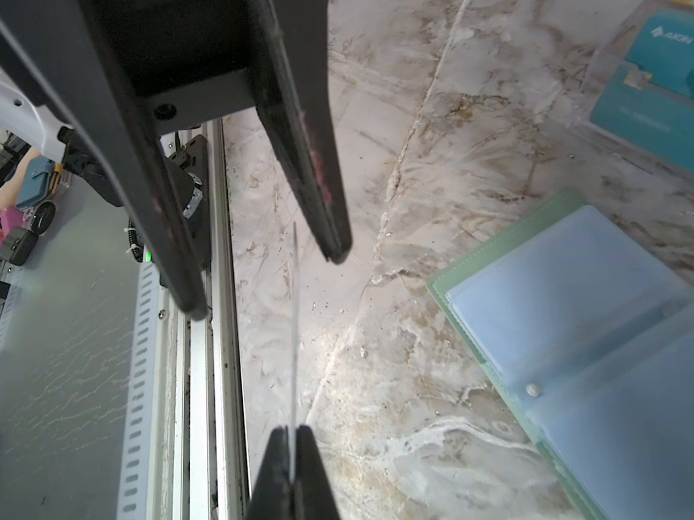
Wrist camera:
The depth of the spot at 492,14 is 32.9cm.
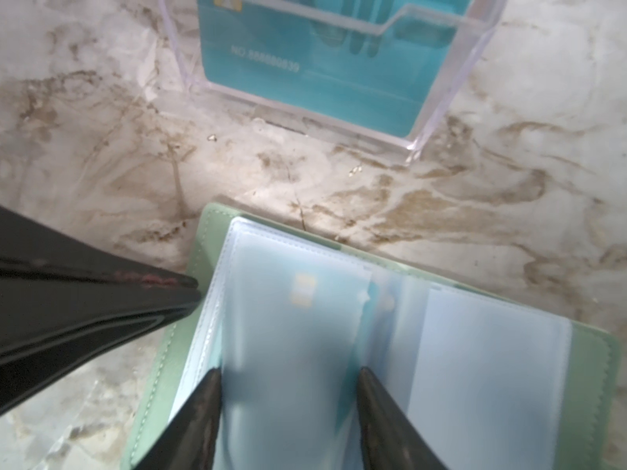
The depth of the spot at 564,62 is 11.9cm.
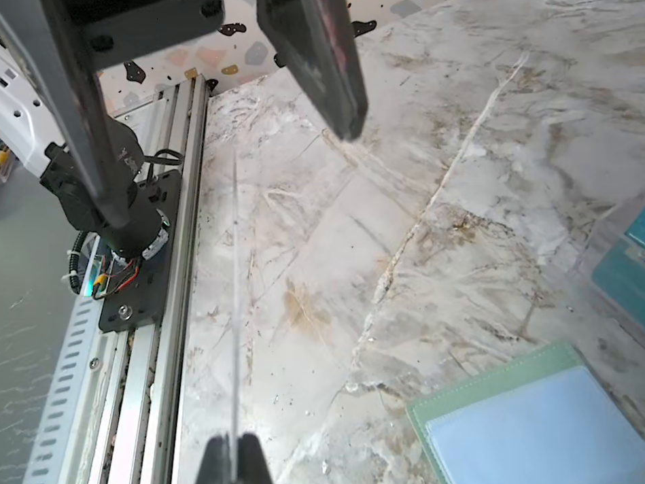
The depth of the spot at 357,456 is 31.2cm.
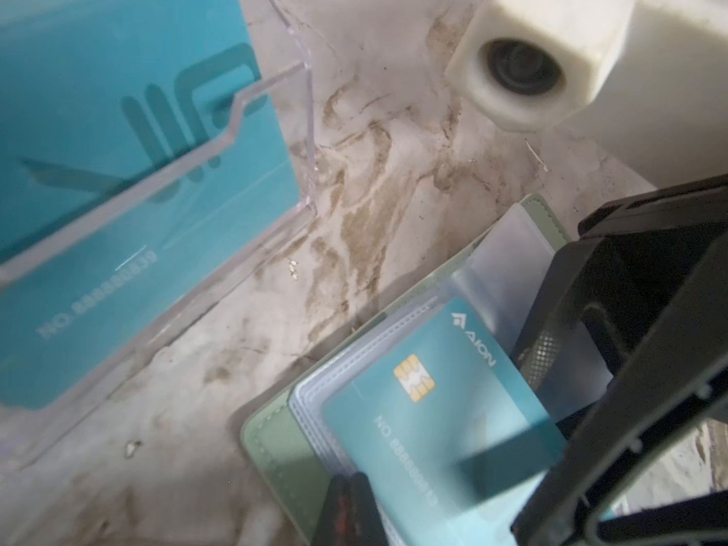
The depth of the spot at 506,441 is 9.9cm.
